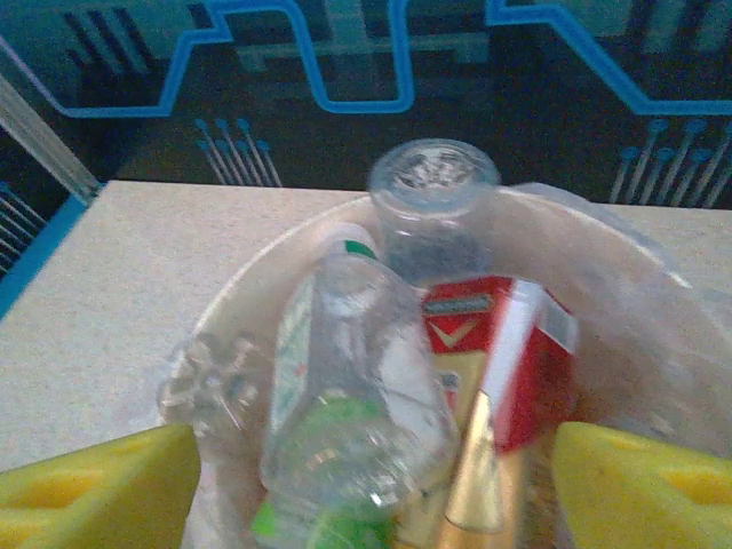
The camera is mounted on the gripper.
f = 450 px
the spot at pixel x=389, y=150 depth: 63 cm
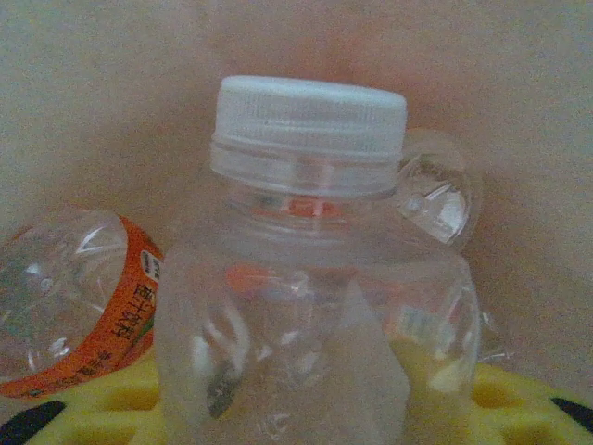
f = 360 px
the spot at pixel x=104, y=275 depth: 11 cm
